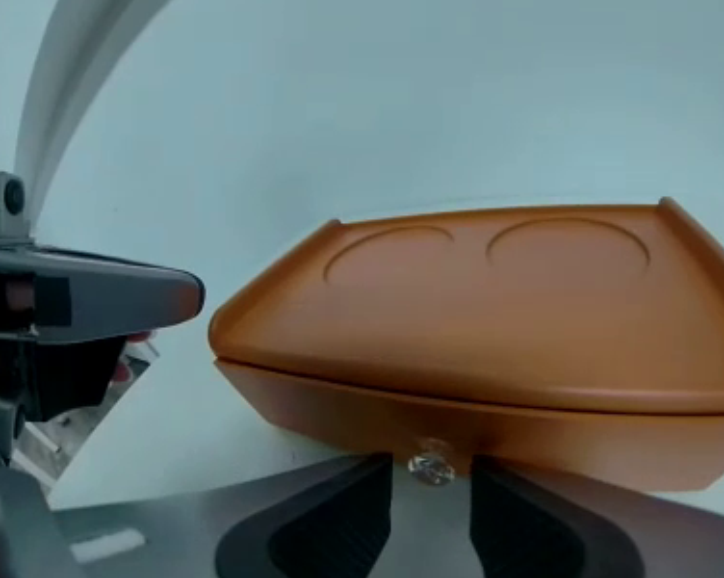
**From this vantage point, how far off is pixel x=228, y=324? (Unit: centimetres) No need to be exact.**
16

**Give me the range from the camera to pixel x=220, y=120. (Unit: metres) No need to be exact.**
0.56

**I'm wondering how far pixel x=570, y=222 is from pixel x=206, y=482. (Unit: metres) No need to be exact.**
0.28

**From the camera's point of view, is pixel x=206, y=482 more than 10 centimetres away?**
yes

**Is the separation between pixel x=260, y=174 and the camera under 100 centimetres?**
yes

